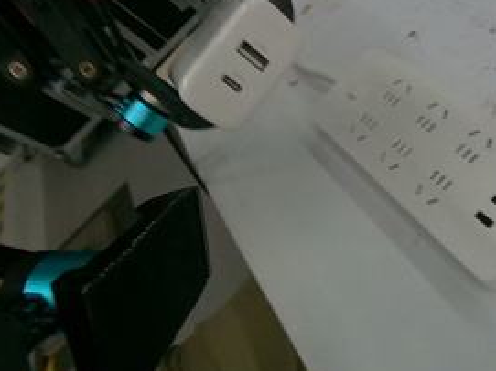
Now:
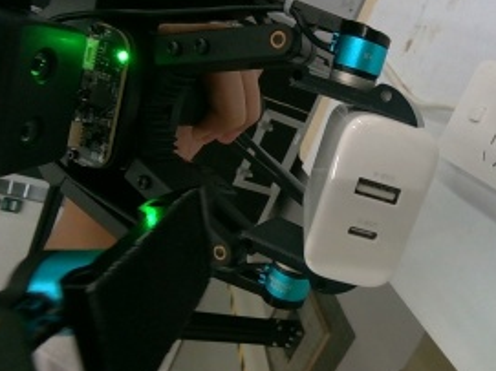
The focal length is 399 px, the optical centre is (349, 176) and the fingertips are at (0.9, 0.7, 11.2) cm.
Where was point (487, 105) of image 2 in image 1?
[366, 87]
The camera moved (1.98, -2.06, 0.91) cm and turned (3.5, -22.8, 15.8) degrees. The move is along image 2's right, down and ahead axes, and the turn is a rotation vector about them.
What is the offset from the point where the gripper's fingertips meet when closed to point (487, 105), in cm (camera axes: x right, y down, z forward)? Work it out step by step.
In image 1: (366, 87)
Lens distortion: small
Corrected for the turn = (366, 87) rotated by (-3.5, 22.8, -15.8) degrees = (509, 81)
Parallax in y = 81 - 105 = -24 px
Pixels from centre = 81 - 176 = -95 px
Depth = (focal length · move down - pixels from centre · move ahead) / parallax = (399 · (-2.06) - (-95) · 0.91) / (-24) = (-821.94 - (-86.45)) / (-24) = -735.49 / (-24) = 30.6 cm
Right of the camera = (x - centre x) · depth / focal length = (487 - 349) · 30.6 / 399 = 10.6 cm
Down from the camera = (y - centre y) · depth / focal length = (105 - 176) · 30.6 / 399 = -5.4 cm
Offset = (right, down, depth) - fingertips = (10.6, -5.4, 30.6) - (0.9, 0.7, 11.2) = (9.7, -6.1, 19.4) cm
Is that point where the fingertips would close? no
